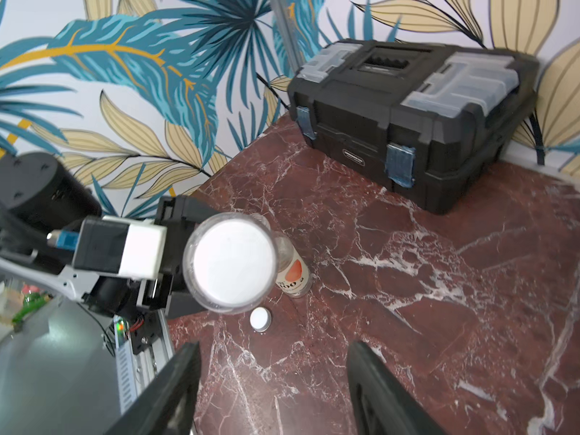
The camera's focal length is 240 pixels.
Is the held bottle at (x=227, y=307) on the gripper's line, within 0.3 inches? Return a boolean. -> False
